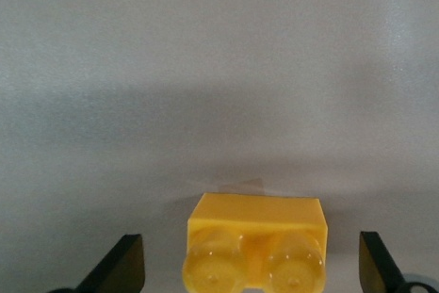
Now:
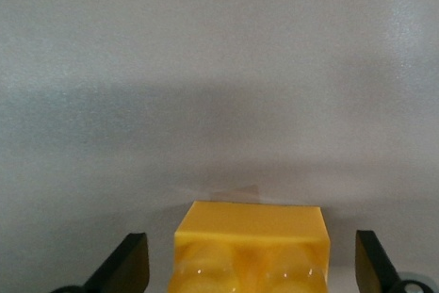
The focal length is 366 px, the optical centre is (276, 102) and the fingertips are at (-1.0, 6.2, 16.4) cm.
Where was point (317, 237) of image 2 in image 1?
[316, 224]
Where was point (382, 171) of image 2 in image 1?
[376, 166]
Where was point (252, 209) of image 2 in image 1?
[257, 200]
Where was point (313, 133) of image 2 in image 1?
[312, 131]
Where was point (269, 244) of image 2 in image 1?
[273, 230]
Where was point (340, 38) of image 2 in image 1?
[337, 43]
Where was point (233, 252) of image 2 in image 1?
[240, 237]
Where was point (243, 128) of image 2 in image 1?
[249, 126]
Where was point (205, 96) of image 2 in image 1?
[214, 97]
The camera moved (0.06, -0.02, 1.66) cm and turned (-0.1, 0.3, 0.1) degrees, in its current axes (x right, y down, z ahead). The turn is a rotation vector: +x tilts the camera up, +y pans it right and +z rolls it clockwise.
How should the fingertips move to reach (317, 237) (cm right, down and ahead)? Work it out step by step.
In image 1: (316, 224)
Lens distortion: small
Without the rotation = (316, 224) rotated by (0.1, -0.3, -0.1) degrees = (314, 223)
Parallax in y = 223 − 237 = -14 px
Pixels from centre = 223 − 102 = 121 px
Depth = (focal length × move down − pixels from centre × move ahead) / parallax = (366 × (-0.02) − 121 × 1.66) / (-14) = (-7.32 − 200.86) / (-14) = -208.18 / (-14) = 14.9 cm
Right of the camera = (x − centre x) × depth / focal length = (317 − 276) × 14.9 / 366 = 1.7 cm
Down from the camera = (y − centre y) × depth / focal length = (237 − 102) × 14.9 / 366 = 5.5 cm
From the fingertips = (right, down, depth) − fingertips = (1.7, 5.5, 14.9) − (-1.0, 6.2, 16.4) = (2.7, -0.7, -1.5) cm
Would closing now pinch that exact spot? maybe
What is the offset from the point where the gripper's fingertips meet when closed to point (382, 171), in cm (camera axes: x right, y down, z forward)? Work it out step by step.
In image 1: (376, 166)
Lens distortion: small
Without the rotation = (376, 166) rotated by (0.1, -0.3, -0.1) degrees = (374, 165)
Parallax in x = 374 − 382 = -8 px, too small to triangulate
Depth ≈ 18.1 cm
Right of the camera = (x − centre x) × depth / focal length = (382 − 276) × 18.1 / 366 = 5.2 cm
Down from the camera = (y − centre y) × depth / focal length = (171 − 102) × 18.1 / 366 = 3.4 cm
From the fingertips = (right, down, depth) − fingertips = (5.2, 3.4, 18.1) − (-1.0, 6.2, 16.4) = (6.2, -2.8, 1.7) cm
Would closing now pinch that exact spot? no
